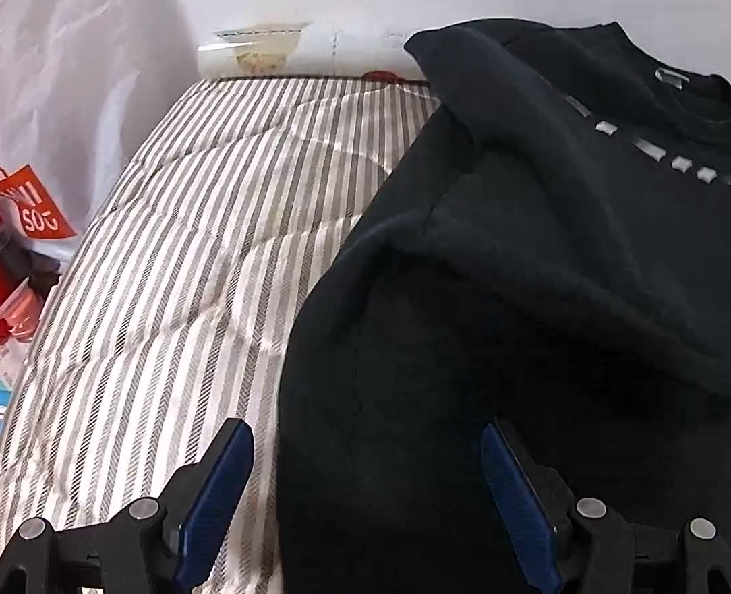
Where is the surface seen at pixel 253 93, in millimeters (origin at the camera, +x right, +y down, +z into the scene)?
(-88, -162, 292)

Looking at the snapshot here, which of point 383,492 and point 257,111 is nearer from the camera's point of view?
point 383,492

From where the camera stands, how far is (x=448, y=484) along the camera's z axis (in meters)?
0.121

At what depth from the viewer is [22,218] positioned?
0.290 meters

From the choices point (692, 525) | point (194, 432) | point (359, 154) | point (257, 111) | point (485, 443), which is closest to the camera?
point (692, 525)

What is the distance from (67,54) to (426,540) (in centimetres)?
38.3

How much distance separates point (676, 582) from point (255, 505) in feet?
0.401

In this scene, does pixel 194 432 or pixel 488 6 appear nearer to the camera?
pixel 194 432

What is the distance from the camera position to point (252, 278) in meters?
0.178

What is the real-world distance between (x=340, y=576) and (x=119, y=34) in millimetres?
390

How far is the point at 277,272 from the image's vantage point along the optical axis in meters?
0.181

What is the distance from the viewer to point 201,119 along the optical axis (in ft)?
0.868

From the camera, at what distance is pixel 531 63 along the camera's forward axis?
250 millimetres

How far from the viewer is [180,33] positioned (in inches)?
11.87

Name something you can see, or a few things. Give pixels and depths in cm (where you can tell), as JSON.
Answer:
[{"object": "white shopping bag", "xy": [36, 106]}, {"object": "black sweatshirt", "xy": [609, 269]}, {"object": "striped mattress", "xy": [185, 269], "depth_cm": 18.1}]

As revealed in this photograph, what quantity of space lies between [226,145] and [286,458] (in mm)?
203

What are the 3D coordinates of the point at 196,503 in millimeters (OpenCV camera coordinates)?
(-36, 43, 74)

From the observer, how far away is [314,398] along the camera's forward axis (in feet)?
0.430
